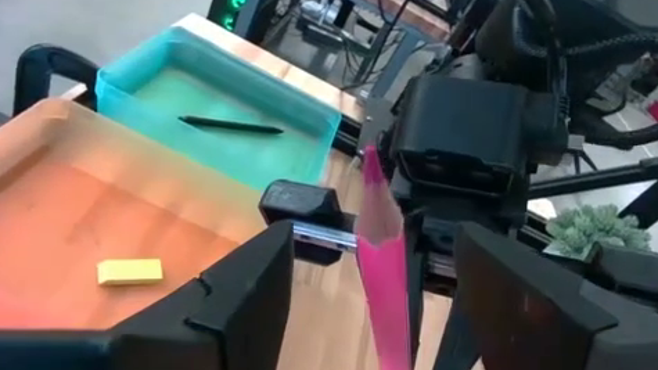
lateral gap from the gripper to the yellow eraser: 18.7cm left
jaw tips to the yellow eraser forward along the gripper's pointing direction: 22.4cm
